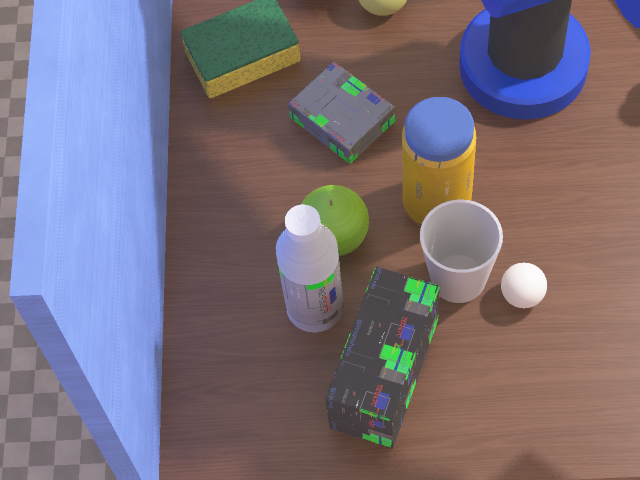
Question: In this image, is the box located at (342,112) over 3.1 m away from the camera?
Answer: No.

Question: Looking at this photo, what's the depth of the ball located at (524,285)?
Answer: 1.31 m.

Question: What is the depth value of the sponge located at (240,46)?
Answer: 1.46 m.

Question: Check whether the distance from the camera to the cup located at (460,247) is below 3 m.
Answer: Yes.

